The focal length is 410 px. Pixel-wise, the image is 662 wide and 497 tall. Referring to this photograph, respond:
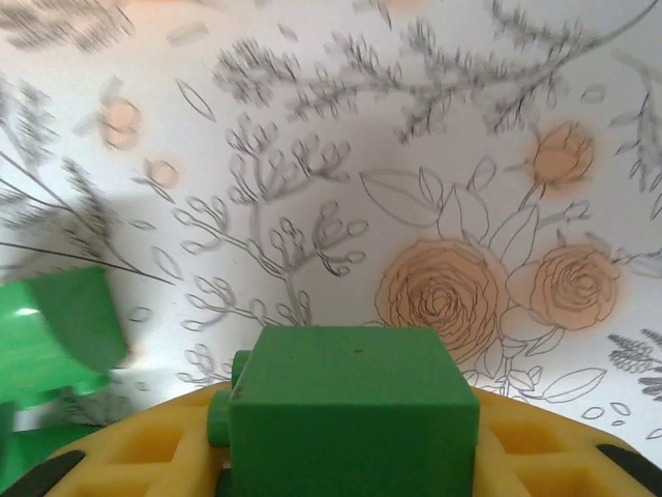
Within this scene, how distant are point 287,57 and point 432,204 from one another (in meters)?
0.060

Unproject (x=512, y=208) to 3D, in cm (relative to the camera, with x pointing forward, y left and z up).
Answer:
(11.9, -5.3, 1.2)

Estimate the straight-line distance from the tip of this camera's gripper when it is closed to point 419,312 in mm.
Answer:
40

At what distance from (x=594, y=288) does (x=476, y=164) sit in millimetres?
52

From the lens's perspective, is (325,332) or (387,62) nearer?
(325,332)

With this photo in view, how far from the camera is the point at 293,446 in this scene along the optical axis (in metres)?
0.061

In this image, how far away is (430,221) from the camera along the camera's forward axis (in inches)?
4.68

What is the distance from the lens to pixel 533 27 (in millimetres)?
116

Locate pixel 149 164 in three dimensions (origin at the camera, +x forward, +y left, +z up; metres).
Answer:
(0.115, 0.053, 0.024)

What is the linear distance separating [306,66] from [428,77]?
0.035 metres

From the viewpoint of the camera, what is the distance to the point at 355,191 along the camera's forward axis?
0.386 feet

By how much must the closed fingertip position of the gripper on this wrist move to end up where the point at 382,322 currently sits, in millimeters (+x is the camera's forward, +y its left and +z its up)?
(27, -13, 14)

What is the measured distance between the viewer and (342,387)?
0.065m

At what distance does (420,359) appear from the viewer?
76 mm

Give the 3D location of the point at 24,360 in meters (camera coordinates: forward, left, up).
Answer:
(0.092, 0.071, -0.026)

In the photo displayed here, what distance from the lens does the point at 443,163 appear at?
4.64 inches

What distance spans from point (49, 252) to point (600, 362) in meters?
0.169

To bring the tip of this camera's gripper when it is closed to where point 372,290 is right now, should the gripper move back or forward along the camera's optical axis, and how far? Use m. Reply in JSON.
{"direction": "forward", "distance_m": 0.026}

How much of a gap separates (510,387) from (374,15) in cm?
11.7

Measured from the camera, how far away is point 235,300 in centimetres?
11.9

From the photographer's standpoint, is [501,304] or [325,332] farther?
[501,304]

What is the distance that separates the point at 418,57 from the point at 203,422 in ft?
0.354

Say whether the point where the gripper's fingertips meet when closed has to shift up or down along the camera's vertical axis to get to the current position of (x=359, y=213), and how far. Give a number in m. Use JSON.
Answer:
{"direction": "up", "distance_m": 0.046}

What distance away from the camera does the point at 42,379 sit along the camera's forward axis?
0.321ft
